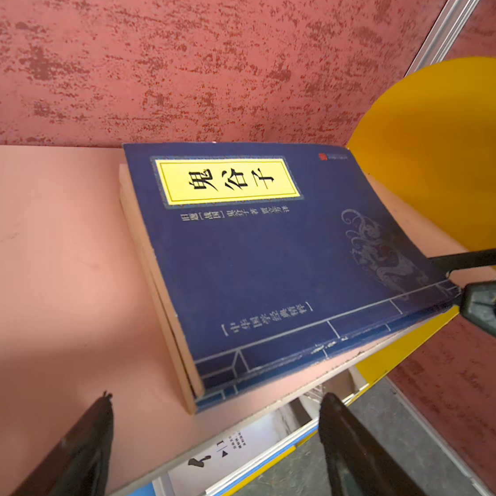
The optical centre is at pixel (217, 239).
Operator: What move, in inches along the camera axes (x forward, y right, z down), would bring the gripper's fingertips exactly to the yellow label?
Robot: 3.5, 0.7, -3.4
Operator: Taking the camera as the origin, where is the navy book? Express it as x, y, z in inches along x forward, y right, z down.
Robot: 6.0, 1.4, 0.5
